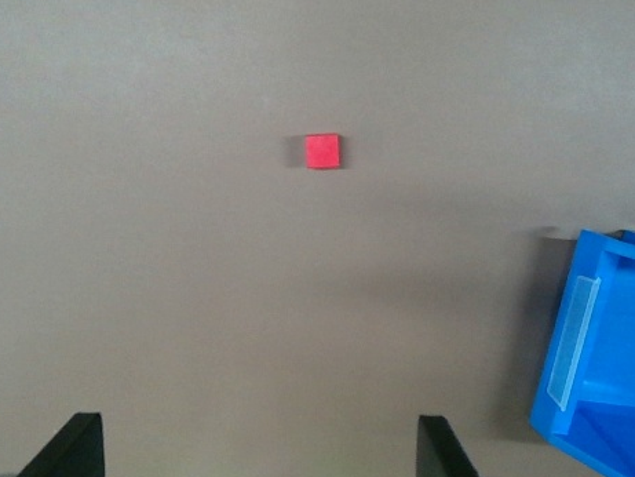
How far off is point 386,306 from point 592,80?
[A] 9.3 cm
[B] 33.0 cm
[C] 17.5 cm
Answer: B
Depth to point 273,312, please.
[A] 63.2 cm
[B] 39.8 cm
Answer: A
Quick sanity check: point 386,306 more than 40 cm out from the camera?
[A] No
[B] Yes
Answer: B
From where this photo was taken, how far away is point 328,70?
[A] 34.8 cm
[B] 57.1 cm
[C] 21.2 cm
[D] 93.7 cm
Answer: B
I want to know how far point 554,146 is from point 273,312.
[A] 53.5 cm
[B] 24.9 cm
[C] 36.5 cm
Answer: C
how far between point 328,70 and point 192,110
[A] 7.1 cm
[B] 3.3 cm
[C] 1.5 cm
[D] 15.3 cm
Answer: D
How much distance separates the camera from point 592,80?
[A] 57.8 cm
[B] 305.7 cm
[C] 175.4 cm
[D] 100.7 cm
Answer: A
